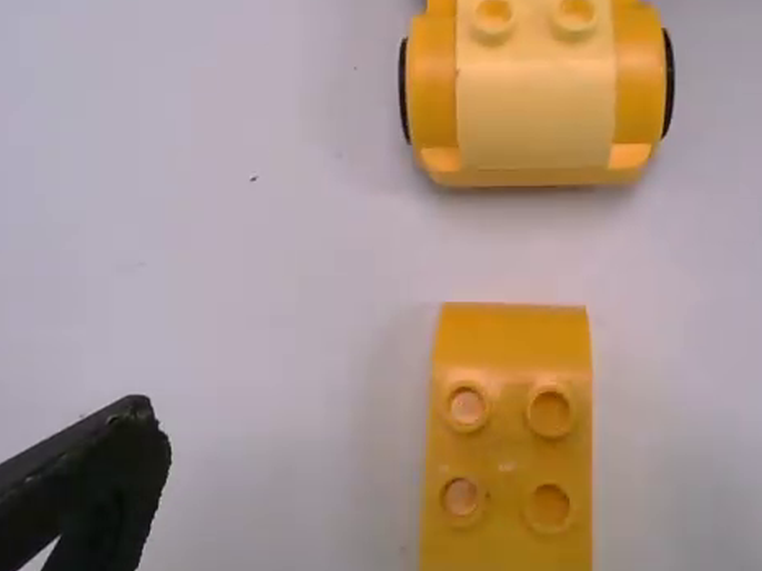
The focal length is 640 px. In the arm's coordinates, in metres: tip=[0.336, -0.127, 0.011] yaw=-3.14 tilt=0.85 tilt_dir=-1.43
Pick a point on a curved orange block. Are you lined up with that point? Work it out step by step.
Curved orange block: at (509, 444)
Where the gripper would land if lowered straight down: (490, 439)
Offset right in the image ≈ 0.004 m
Offset up in the image ≈ -0.001 m
Image right, in the arm's axes = (cos(yaw), sin(yaw)) = (cos(-3.14), sin(-3.14)) = (-1.000, -0.002)
Image up, in the arm's axes = (-sin(yaw), cos(yaw)) = (0.002, -1.000)
Move = offset right × image right + offset up × image up = 0.004 × (-1.000, -0.002) + (-0.001) × (0.002, -1.000) = (-0.004, 0.001) m
Goal = tip + move = (0.336, -0.127) + (-0.004, 0.001) = (0.332, -0.126) m
Distance to move = √((-0.004)² + 0.001²) = 0.004 m
Lined up (within 0.02 m)? 0.004 < 0.02, so yes
